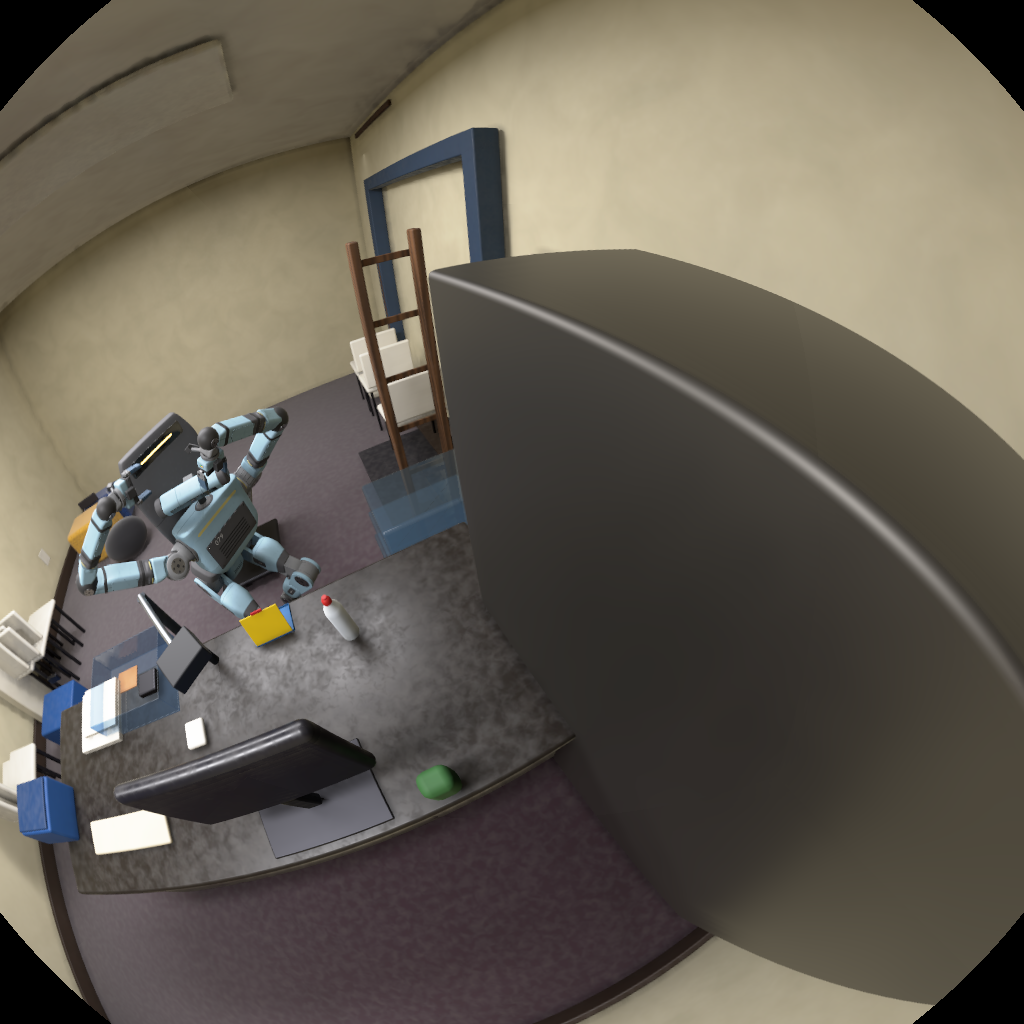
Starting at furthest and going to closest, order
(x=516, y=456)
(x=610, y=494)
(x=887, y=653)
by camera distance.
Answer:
(x=516, y=456) > (x=610, y=494) > (x=887, y=653)

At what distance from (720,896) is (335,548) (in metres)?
2.77

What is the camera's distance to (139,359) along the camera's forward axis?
2780 millimetres

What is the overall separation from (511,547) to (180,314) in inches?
187.88

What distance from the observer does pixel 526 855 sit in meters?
1.27

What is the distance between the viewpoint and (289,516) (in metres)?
2.81

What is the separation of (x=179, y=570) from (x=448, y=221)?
7.508 feet

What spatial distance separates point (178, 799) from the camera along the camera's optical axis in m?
0.45

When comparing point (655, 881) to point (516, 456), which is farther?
point (655, 881)

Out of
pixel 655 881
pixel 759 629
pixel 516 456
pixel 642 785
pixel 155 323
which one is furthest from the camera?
pixel 155 323

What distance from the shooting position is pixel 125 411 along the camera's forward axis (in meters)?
2.96

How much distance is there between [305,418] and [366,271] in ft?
6.25

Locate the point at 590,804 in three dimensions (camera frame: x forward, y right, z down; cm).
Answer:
(135.4, 34.2, 127.5)

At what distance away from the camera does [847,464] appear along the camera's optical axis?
188mm

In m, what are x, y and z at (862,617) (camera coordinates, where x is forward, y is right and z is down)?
(0.183, 0.237, 0.071)

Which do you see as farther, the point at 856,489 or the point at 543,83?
the point at 543,83

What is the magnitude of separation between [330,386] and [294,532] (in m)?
2.49

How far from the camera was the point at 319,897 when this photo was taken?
1039mm

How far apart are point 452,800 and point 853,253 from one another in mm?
1664

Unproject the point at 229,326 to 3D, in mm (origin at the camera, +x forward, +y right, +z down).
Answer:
(3299, -3219, -2114)

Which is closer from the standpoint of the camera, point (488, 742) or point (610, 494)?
point (610, 494)

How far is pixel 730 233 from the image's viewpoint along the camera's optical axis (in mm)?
703

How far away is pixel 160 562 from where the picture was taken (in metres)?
1.10
